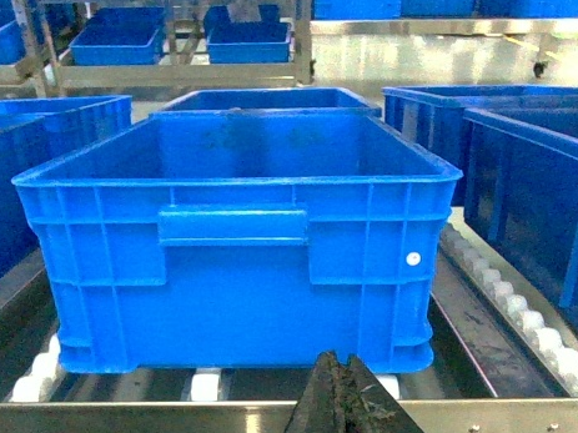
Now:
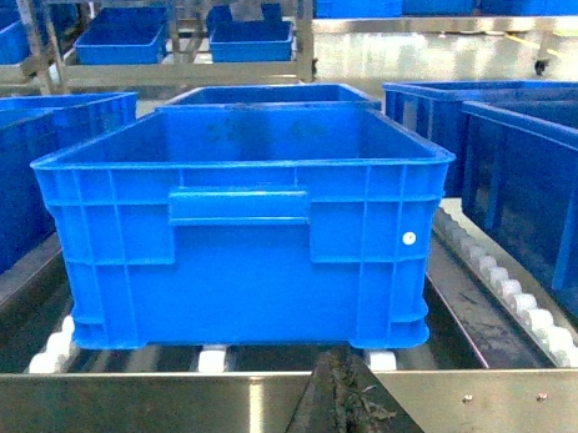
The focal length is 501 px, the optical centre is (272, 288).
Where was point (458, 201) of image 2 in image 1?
[460, 210]
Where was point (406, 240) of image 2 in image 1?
[410, 260]
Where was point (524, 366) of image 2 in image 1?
[534, 394]
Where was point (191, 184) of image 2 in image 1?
[182, 202]
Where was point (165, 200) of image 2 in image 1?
[155, 219]
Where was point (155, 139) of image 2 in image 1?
[148, 148]
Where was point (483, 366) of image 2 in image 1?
[491, 395]
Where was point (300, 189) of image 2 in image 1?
[298, 207]
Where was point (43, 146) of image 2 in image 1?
[32, 154]
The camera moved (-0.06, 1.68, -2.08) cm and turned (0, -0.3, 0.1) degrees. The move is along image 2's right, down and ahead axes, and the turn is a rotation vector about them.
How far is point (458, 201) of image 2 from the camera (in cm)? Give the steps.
Same point in image 1: (460, 210)
Lens distortion: small
With the camera's turn undone = (460, 210) rotated by (0, 0.3, -0.1) degrees = (463, 210)
Disparity in y = 210 - 201 = 9 px, too small to triangulate
Estimated depth: about 82.3 cm
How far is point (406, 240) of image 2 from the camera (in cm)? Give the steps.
Same point in image 1: (410, 260)
Lens distortion: small
With the camera's turn undone = (410, 260) rotated by (0, 0.3, -0.1) degrees = (413, 260)
Disparity in y = 260 - 240 = 20 px
Pixels from centre = 260 - 288 = -28 px
Depth = (focal length * move down - pixels from centre * move ahead) / disparity = (501 * 1.68 - (-28) * (-2.08)) / 20 = (841.68 - 58.24) / 20 = 783.44 / 20 = 39.2 cm
